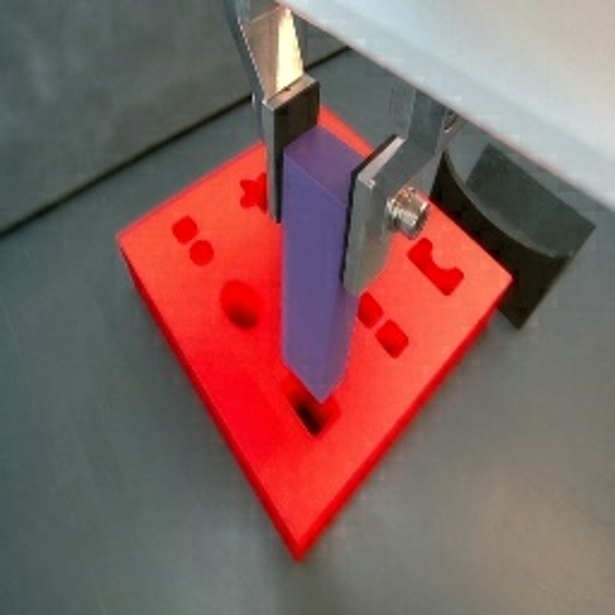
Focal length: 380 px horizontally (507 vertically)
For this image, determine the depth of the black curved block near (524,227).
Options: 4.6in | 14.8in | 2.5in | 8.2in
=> 14.8in
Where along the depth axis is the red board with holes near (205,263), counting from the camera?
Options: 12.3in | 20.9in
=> 12.3in
